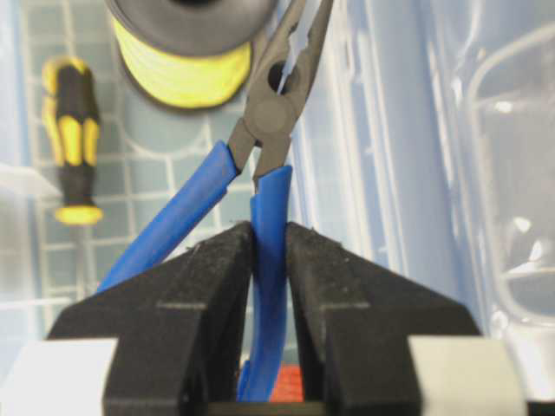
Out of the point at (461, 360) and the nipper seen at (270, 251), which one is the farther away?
Probably the nipper seen at (270, 251).
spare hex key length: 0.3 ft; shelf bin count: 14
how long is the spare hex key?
0.3 ft
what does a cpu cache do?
It keeps recently or frequently used data close to the processor so it can be accessed faster than from main memory.
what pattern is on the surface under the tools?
a grid of lines
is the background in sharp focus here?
No, the items in the background are blurry.
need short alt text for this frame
Blue-handled needle-nose pliers held by a dark gripper above a bin with a screwdriver and tape rolls.
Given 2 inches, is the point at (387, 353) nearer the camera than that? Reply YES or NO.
NO.
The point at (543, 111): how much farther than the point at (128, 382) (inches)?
11.5 inches.
